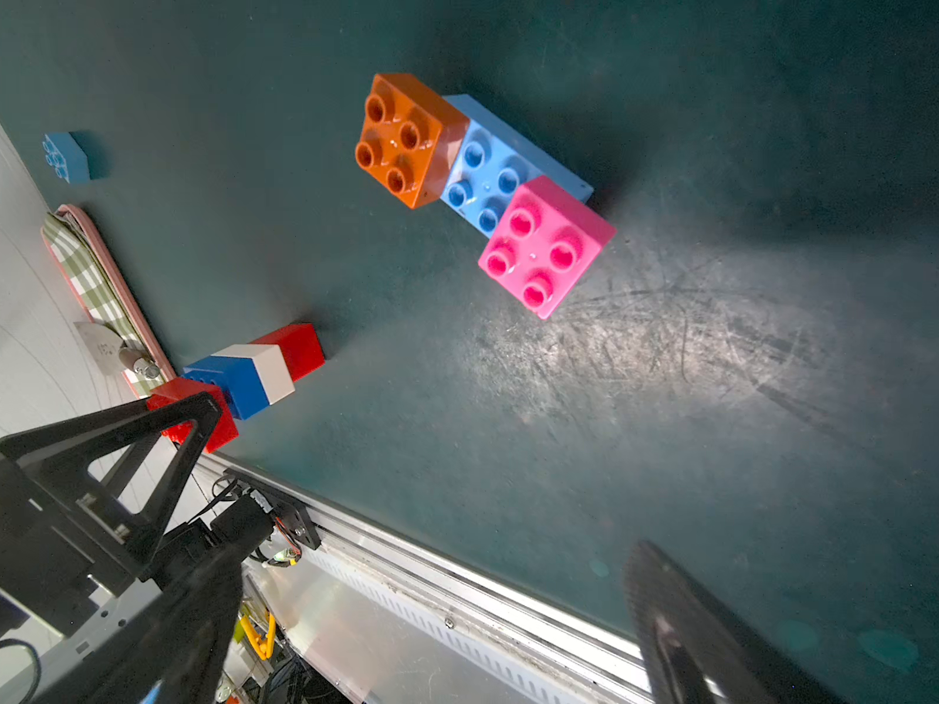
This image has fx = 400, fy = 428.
Which side of the light blue brick at (64, 152), right or left as the camera sees it, would you poke so that it slides closer to the pink brick at (550, 238)? Return JSON. -> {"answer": "left"}
If one person said the red lego brick at (299, 343) is left of the light blue brick at (64, 152) and another said the light blue brick at (64, 152) is left of the red lego brick at (299, 343), which claim would be wrong, the first claim or the second claim? Return JSON. -> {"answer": "the first claim"}
Would the orange brick at (412, 133) need a longer hook than the red lego brick at (299, 343) to pull it in to the camera? Return JSON. -> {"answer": "no"}
With only the camera's flash as light, would the orange brick at (412, 133) receive more flash light than the red lego brick at (299, 343)? Return JSON. -> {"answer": "yes"}
If x-coordinates increased from the right edge toward the left edge, would the pink brick at (550, 238) have a higher x-coordinate than the red lego brick at (299, 343)? Return JSON. -> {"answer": "no"}
